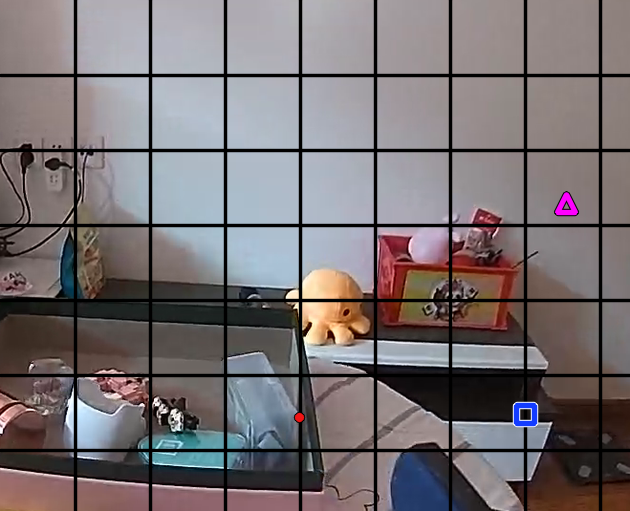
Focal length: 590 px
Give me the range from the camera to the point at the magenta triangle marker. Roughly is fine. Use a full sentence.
The point at the magenta triangle marker appears at a camera distance of 160 cm.
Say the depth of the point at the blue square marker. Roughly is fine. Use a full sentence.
Measured from the camera, the point at the blue square marker is 132 cm away.
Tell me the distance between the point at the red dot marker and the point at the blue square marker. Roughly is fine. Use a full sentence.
From the point at the red dot marker to the point at the blue square marker it is 110 cm.
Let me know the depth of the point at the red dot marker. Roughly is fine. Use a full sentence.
Measured from the camera, the point at the red dot marker is 40 cm away.
